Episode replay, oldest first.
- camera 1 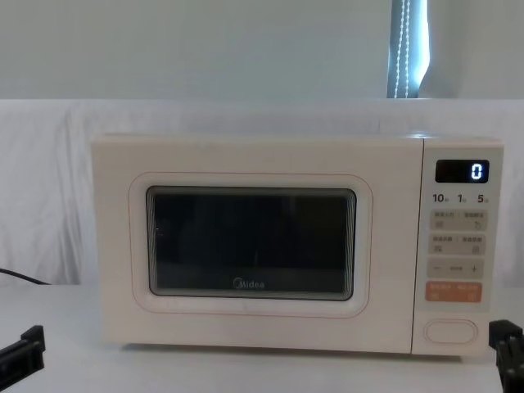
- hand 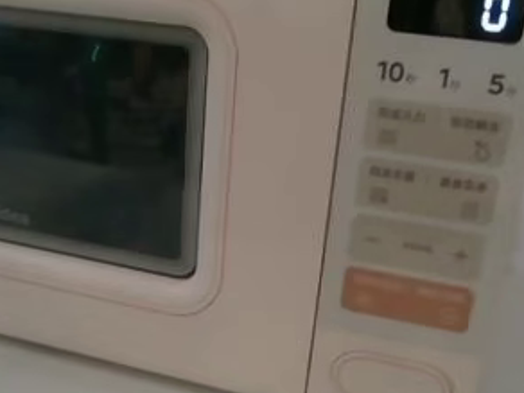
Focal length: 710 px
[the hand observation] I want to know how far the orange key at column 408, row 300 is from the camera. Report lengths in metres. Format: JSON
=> {"answer_m": 0.325}
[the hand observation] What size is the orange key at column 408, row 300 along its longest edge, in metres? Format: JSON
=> {"answer_m": 0.058}
